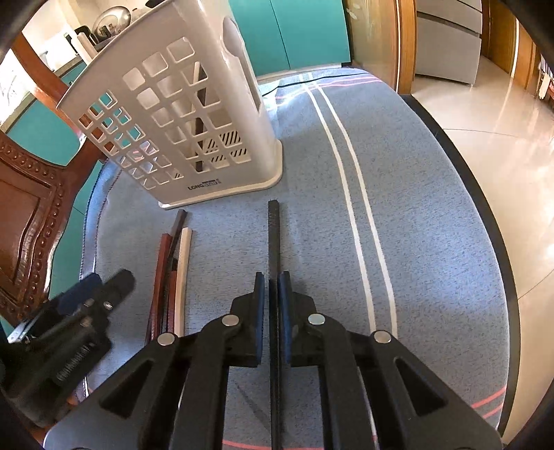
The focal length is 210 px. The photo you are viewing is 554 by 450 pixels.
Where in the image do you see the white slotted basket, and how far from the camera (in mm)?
[194,114], 116 mm

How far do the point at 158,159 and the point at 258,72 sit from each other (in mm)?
1413

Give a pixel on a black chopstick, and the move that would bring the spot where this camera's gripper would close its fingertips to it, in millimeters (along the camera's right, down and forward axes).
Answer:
(274, 239), offset (-2, -26, 22)

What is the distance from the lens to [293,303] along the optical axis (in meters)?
0.094

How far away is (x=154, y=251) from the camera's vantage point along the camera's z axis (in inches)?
7.11

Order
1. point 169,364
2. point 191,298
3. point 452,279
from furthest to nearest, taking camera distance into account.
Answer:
point 191,298
point 452,279
point 169,364

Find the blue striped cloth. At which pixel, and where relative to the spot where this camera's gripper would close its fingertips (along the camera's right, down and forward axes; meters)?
(409, 215), offset (0.093, -0.044, 0.000)

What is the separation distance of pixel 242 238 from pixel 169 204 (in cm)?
9.9

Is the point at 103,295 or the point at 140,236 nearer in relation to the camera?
the point at 103,295

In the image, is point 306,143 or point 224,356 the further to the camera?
point 306,143

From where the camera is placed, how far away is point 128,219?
211mm

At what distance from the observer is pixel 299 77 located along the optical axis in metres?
0.244

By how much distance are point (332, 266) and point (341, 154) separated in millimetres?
95

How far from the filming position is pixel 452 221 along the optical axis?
0.368ft

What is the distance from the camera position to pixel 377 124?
0.552 ft

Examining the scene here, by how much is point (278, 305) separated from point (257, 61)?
1.485 metres

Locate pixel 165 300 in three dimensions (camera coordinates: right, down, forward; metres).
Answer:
(-0.091, 0.063, 0.153)

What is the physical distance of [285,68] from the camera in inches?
45.23

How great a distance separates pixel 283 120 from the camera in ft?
0.684

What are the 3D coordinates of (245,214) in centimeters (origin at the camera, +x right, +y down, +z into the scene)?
(-2.4, -0.9, 17.2)
